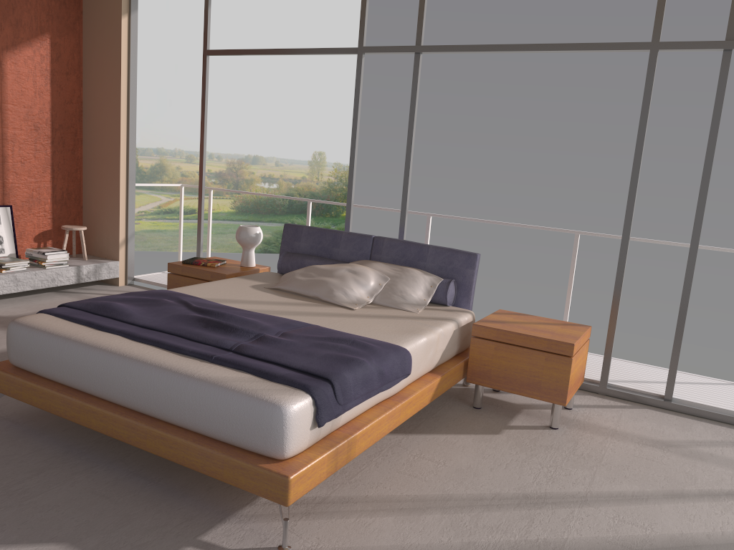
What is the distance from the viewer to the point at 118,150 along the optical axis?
6511 millimetres

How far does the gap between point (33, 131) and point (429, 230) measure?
4.01 meters

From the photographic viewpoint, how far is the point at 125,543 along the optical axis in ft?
8.00

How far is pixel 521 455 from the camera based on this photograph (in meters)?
3.47

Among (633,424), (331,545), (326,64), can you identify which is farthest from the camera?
(326,64)

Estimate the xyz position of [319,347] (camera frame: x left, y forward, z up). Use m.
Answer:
(0.23, 3.12, -0.36)

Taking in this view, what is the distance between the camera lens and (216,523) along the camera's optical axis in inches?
103

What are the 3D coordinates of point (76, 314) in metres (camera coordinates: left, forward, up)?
(1.56, 3.42, -0.21)

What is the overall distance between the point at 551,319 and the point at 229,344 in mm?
2265

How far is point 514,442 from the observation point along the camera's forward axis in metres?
3.64

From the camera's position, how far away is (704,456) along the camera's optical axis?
3654 millimetres

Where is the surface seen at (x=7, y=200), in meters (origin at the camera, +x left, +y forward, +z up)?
(3.47, 6.14, 0.72)

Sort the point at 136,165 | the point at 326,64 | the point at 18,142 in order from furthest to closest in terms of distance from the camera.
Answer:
the point at 326,64 → the point at 136,165 → the point at 18,142

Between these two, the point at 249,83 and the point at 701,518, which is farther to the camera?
the point at 249,83

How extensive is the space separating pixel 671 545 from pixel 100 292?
552 cm

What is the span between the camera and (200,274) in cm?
506

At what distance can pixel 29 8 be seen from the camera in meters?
6.04

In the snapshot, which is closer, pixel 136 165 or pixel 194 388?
pixel 194 388

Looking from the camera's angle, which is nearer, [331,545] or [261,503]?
[331,545]

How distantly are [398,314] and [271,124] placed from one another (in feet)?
68.5

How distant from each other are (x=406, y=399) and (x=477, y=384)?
850mm

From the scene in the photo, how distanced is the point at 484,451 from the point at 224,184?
2135 centimetres

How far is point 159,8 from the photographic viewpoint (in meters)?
21.6
